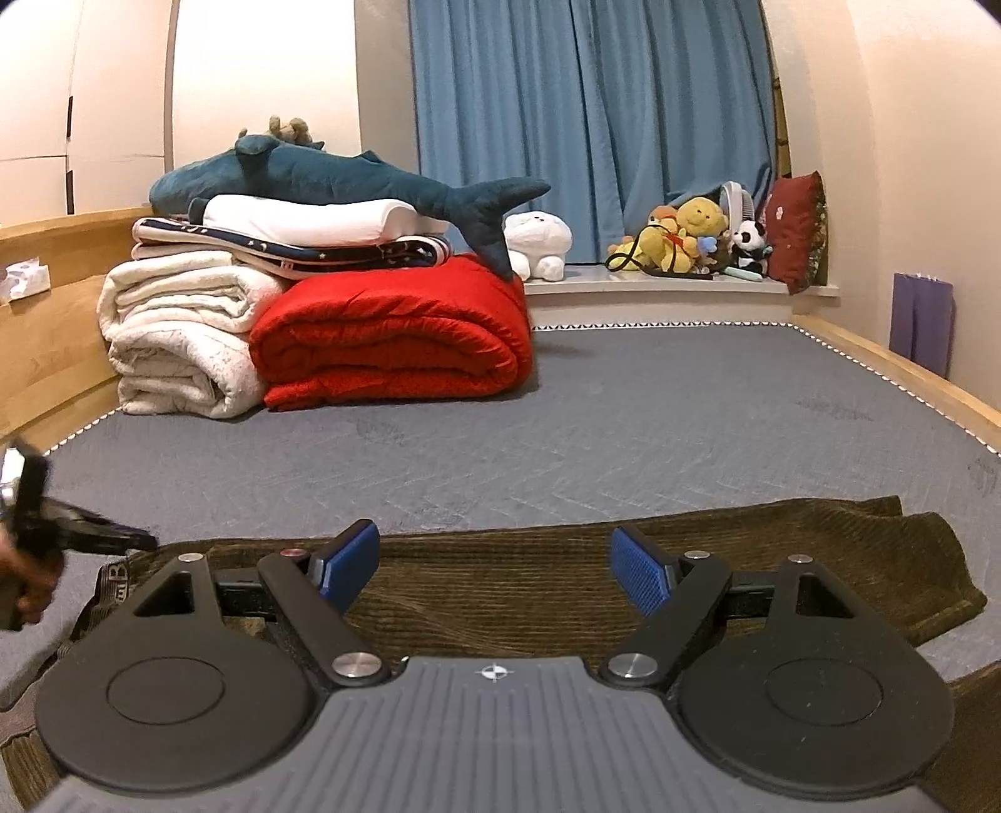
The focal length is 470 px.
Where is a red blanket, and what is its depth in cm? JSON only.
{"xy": [446, 331], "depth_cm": 81.8}
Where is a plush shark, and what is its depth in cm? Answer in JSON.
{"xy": [262, 165], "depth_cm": 94.6}
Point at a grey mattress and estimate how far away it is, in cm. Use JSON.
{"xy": [637, 421], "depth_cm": 72.8}
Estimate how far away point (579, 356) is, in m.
1.097
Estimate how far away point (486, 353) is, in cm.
83.7
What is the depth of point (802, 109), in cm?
106.3
